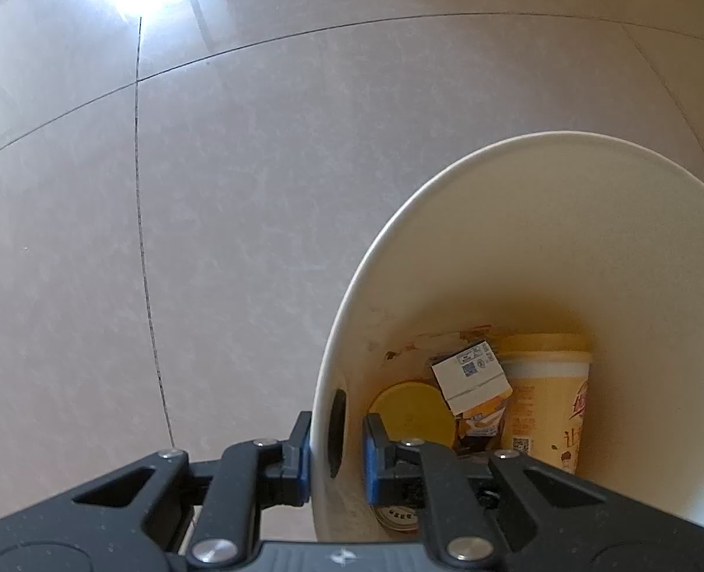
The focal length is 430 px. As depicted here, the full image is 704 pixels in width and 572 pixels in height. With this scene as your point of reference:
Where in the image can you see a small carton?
(470, 377)

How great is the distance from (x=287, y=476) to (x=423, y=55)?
1.647 feet

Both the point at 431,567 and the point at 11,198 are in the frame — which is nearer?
the point at 431,567

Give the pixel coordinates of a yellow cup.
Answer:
[546, 394]

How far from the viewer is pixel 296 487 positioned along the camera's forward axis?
97 mm

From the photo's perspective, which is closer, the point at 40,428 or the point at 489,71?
the point at 40,428

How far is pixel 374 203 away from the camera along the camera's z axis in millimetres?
403

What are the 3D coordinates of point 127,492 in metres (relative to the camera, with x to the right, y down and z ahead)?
(-0.049, 0.043, 0.076)

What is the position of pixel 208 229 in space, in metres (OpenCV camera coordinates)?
(-0.138, -0.057, 0.404)

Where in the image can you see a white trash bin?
(580, 232)

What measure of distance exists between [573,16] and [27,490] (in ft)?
3.113

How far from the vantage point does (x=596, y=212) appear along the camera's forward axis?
17.2cm

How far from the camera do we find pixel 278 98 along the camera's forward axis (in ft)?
1.464

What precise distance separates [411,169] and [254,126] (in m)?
0.172

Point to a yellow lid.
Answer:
[411, 412]

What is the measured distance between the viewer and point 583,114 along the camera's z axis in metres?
0.443

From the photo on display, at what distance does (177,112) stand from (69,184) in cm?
15.6

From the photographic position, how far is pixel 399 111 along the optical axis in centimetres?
43.7

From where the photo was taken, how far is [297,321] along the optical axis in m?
0.374

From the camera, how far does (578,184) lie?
6.31 inches
